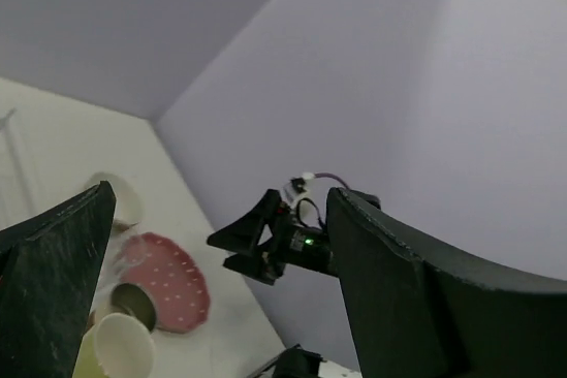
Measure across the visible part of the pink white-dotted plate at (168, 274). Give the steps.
Real span: about 15.3 cm
Opposite edges: (146, 256), (200, 324)
Span in pixels = sqrt((200 - 146)^2 + (324 - 256)^2) = 87 px
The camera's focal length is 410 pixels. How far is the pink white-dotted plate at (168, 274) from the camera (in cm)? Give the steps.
Distance from the camera = focal length * real span / span in pixels = 410 * 15.3 / 87 = 72.1 cm
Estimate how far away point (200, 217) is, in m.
1.001
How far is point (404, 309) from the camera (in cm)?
8.1
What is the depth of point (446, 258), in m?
0.080
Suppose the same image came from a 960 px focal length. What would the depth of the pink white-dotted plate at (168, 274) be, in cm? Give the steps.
Distance from the camera = focal length * real span / span in pixels = 960 * 15.3 / 87 = 168.8 cm
